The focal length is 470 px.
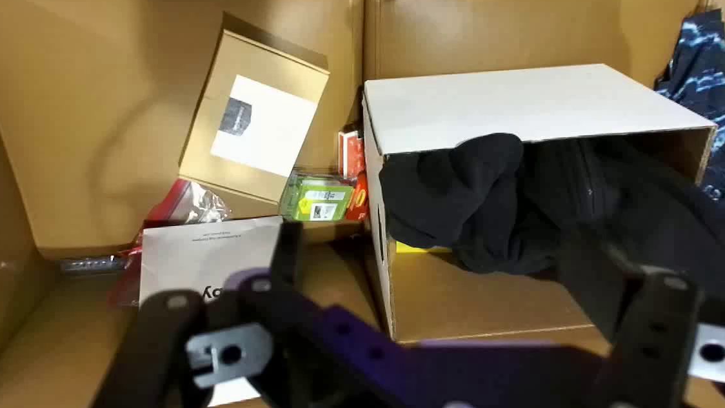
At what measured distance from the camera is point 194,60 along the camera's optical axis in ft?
2.313

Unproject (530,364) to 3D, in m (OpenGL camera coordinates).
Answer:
(0.032, -0.031, -0.093)

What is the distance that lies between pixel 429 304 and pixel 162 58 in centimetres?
56.5

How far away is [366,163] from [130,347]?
67.9 centimetres

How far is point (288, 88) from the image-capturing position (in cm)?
69.9

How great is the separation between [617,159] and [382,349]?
0.614 meters

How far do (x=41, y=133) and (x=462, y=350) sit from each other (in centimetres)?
80.3

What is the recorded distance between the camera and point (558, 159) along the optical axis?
0.584 meters

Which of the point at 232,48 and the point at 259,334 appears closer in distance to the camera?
the point at 259,334

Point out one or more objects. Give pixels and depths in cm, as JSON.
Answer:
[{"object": "dark blue patterned fabric", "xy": [714, 90], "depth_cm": 86.8}]

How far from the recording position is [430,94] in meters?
0.709

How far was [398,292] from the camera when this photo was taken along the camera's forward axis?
31.64 inches

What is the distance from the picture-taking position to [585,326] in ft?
2.451

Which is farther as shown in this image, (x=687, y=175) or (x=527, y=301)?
(x=527, y=301)

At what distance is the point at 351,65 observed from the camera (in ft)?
2.469

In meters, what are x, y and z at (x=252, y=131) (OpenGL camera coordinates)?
(-0.168, 0.111, -0.714)

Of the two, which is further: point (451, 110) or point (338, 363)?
point (451, 110)

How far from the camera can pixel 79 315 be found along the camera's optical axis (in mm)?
738
